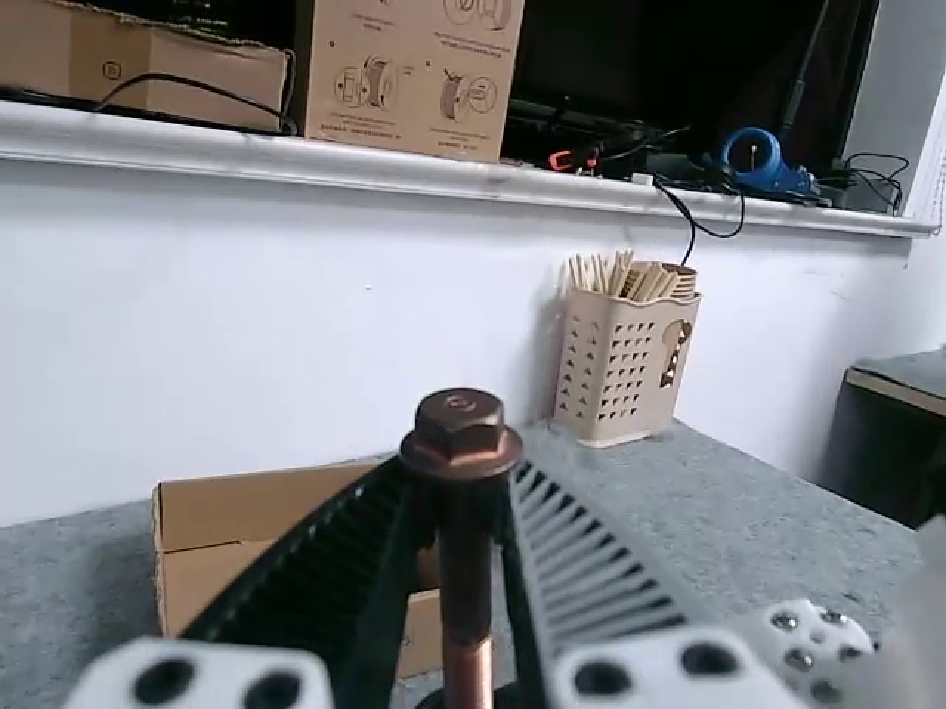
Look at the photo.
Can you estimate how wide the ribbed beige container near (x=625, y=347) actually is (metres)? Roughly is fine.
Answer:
0.12 metres
